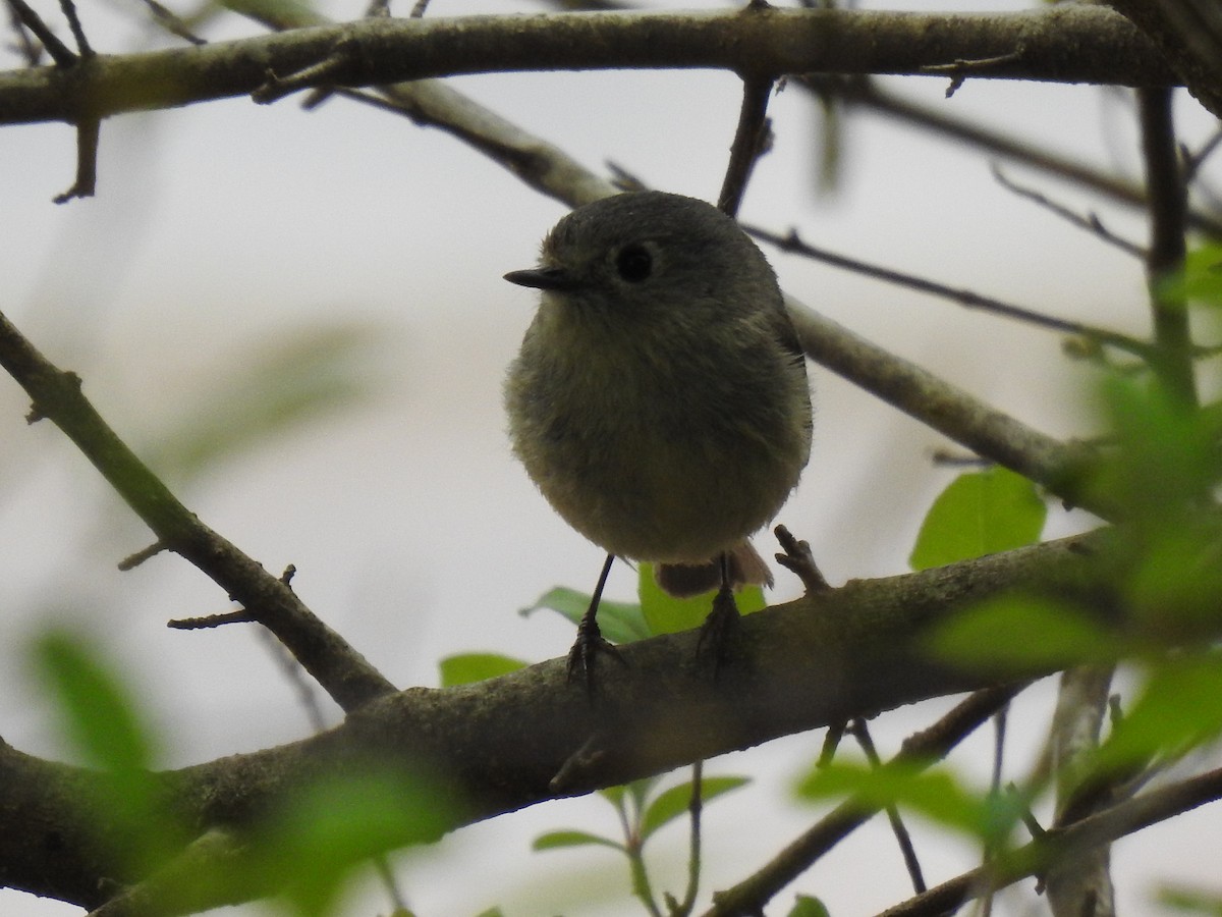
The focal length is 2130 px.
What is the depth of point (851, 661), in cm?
27.0
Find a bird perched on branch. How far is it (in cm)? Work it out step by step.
Position in the image: (659, 396)
Opposite edges: (636, 195), (703, 642)
Apparent size = √((703 − 636)² + (642 − 195)²) = 452 px
Actual size ≈ 7.2 cm
Depth = focal length × actual size ÷ apparent size = 2130 × 7.2 ÷ 452 = 33.9 cm
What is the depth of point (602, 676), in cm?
28.1
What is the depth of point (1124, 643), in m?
0.168
